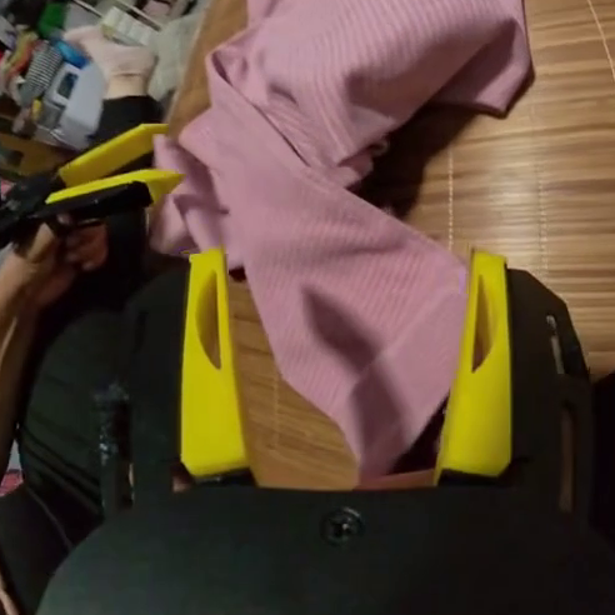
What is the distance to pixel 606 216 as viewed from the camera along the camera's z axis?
0.433 ft

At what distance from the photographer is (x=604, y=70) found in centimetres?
12.2

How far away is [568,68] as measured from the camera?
13.7 centimetres

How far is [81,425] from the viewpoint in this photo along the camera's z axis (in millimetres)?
381

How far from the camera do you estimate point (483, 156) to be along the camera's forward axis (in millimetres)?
176

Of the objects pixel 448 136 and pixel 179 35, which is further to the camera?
pixel 179 35

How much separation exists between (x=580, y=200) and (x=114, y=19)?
114.07 inches

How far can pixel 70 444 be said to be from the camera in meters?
0.368

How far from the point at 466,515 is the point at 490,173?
0.186 metres

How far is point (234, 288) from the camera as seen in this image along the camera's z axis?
30.5 centimetres

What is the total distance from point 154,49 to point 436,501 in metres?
1.030

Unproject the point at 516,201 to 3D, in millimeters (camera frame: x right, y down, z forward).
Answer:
(115, -56, 164)

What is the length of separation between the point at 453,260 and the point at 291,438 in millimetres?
177

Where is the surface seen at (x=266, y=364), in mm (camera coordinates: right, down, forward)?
(-33, 46, 282)

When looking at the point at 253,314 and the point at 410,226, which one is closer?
the point at 410,226

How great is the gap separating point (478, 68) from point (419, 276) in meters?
0.136

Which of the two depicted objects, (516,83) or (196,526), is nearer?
(196,526)

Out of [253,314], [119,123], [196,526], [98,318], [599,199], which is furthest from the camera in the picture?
[119,123]

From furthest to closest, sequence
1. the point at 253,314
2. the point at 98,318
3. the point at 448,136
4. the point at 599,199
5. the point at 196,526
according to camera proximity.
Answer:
the point at 98,318, the point at 253,314, the point at 448,136, the point at 599,199, the point at 196,526

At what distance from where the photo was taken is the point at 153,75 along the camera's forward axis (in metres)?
0.669

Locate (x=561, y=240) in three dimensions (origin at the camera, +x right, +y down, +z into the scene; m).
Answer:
(0.132, -0.032, 0.149)

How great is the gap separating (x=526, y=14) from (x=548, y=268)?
0.175m

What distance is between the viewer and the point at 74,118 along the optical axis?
6.685ft
